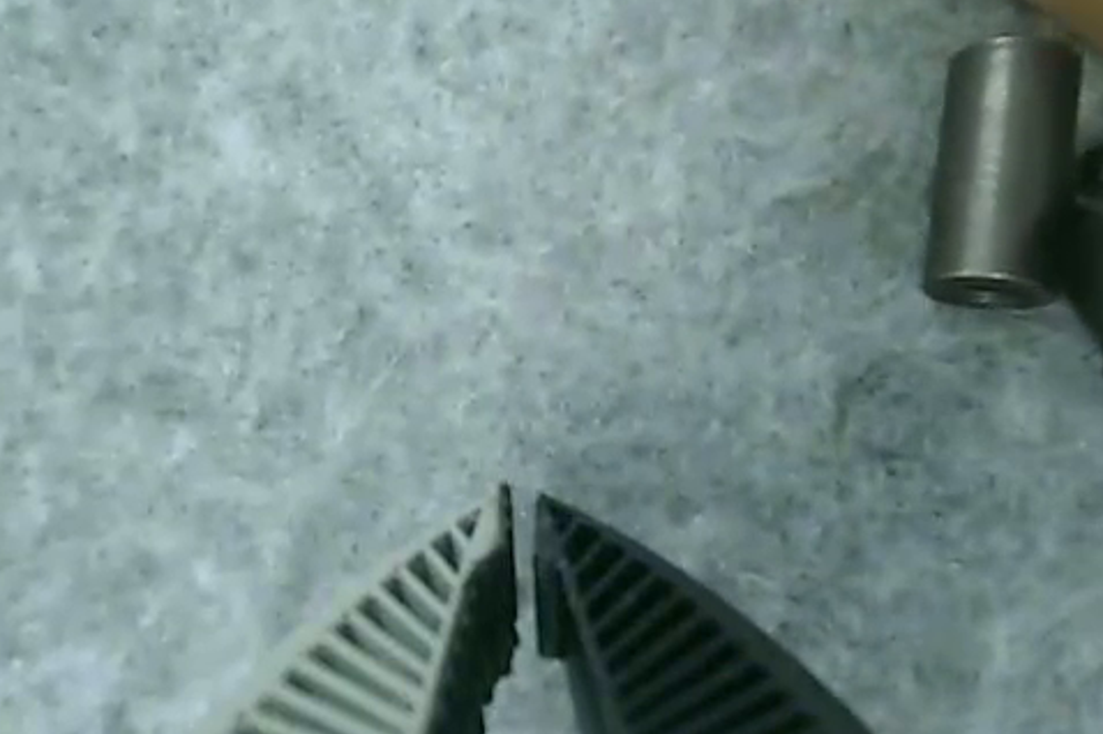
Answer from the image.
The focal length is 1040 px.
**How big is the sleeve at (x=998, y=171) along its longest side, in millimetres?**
36 millimetres

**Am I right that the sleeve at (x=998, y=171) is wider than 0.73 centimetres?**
yep

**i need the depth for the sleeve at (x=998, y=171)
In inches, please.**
5.6 inches

